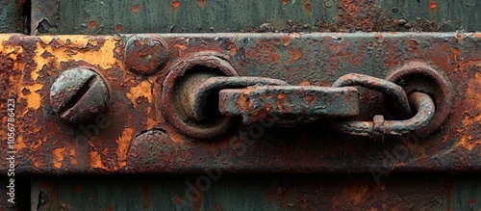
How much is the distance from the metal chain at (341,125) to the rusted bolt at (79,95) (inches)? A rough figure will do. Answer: 6
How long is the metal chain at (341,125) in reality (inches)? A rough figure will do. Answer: 5
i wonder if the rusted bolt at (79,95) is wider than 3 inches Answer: no
